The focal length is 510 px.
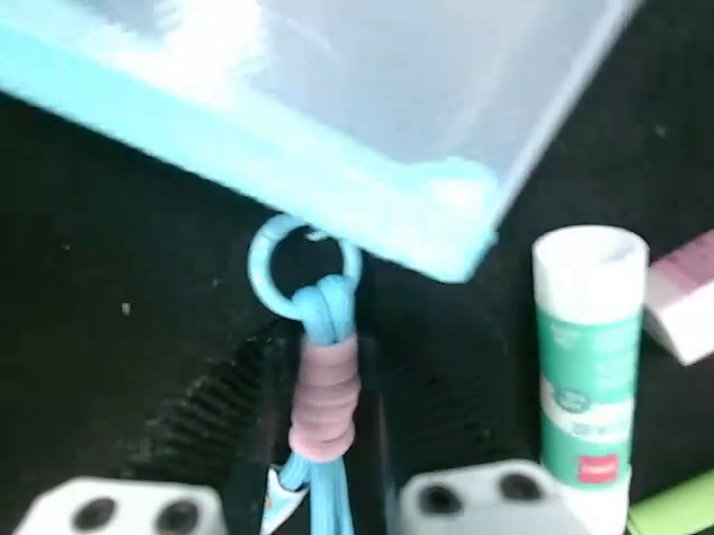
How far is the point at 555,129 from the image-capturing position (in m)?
0.114

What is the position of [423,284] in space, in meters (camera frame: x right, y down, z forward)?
(0.019, 0.006, 0.131)

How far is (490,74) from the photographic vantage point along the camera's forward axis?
0.108 metres

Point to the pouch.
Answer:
(334, 88)

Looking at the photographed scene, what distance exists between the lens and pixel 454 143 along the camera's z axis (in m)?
0.114

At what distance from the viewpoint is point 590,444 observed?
0.435ft

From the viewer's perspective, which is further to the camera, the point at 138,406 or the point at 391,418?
the point at 138,406

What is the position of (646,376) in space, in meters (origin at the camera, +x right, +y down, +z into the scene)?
(0.080, 0.031, 0.138)

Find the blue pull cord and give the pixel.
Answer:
(322, 308)

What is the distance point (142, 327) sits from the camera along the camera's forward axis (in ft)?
0.441

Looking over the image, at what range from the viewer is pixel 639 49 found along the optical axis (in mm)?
108

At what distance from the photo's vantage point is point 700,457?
0.487ft

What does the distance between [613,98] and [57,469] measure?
0.183m

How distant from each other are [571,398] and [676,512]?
0.063m

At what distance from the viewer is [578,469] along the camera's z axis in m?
0.138

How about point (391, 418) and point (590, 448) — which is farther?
point (590, 448)

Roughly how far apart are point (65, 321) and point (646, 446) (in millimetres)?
166
